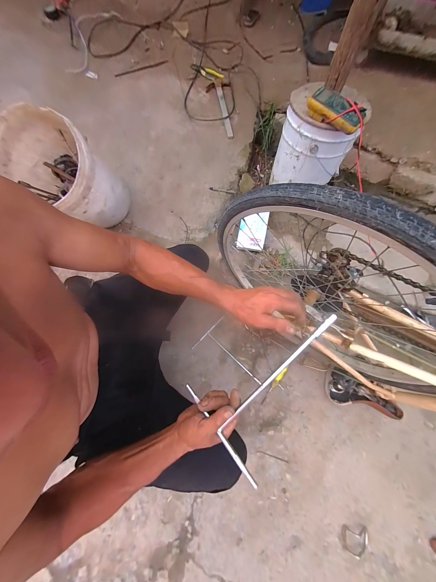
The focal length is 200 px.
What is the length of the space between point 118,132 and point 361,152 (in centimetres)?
125.7

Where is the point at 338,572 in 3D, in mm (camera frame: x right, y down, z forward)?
(380, 889, 631)

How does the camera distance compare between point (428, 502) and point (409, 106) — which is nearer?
point (428, 502)

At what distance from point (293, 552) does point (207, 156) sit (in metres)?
1.60

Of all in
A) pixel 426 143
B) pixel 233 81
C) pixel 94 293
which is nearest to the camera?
pixel 94 293

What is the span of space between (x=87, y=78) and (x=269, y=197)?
5.149 feet

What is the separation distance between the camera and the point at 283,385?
0.79 meters

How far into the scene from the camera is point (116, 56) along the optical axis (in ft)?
3.79

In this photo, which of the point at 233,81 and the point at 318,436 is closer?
the point at 318,436

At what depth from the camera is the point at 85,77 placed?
3.730ft

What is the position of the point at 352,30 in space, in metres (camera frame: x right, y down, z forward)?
(0.383, -0.742, 0.571)

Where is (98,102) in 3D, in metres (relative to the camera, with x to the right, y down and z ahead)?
(-0.653, -1.026, 1.092)

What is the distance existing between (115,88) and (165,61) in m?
0.33

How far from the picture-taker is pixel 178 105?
42.82 inches

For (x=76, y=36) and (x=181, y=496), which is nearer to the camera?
(x=181, y=496)

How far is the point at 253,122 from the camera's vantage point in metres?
1.06

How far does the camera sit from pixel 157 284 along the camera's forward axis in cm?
42.4

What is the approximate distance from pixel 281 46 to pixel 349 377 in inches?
67.52

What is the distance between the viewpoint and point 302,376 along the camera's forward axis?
80.5cm

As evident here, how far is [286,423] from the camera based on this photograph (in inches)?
29.77

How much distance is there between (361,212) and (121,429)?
1.868 ft

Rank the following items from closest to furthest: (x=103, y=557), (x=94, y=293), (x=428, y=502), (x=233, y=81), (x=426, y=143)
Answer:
1. (x=94, y=293)
2. (x=103, y=557)
3. (x=428, y=502)
4. (x=426, y=143)
5. (x=233, y=81)

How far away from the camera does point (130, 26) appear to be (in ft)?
4.08
